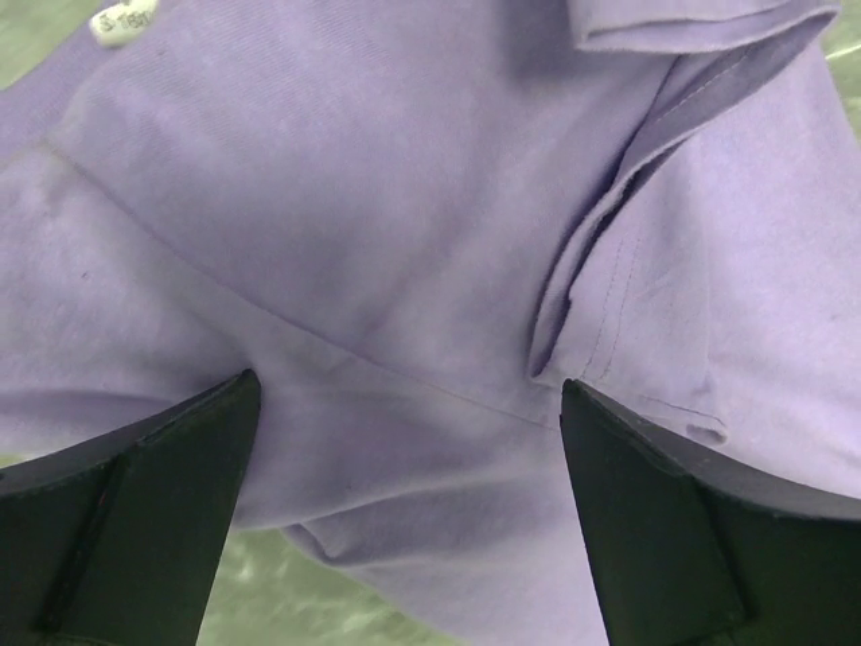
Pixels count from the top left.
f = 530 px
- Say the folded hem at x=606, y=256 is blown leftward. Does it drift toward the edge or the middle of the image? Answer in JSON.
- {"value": "the middle"}
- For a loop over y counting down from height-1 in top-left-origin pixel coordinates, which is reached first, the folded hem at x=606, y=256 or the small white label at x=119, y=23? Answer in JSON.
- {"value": "the folded hem"}
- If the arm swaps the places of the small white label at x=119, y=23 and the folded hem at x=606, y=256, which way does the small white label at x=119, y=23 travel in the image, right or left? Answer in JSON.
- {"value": "right"}
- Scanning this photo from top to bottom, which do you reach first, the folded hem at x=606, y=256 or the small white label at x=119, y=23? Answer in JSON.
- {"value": "the small white label"}
